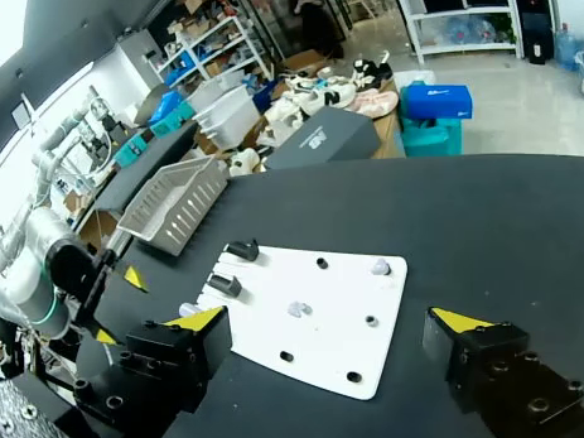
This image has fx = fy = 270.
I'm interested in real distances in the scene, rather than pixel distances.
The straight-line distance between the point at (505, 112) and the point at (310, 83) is 54.8 in.
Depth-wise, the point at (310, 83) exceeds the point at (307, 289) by 34.7 in.
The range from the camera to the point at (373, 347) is 9.0 in.
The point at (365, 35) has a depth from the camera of 158.0 in.
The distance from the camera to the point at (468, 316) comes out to 7.9 in.
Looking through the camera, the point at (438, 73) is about 79.5 in away.
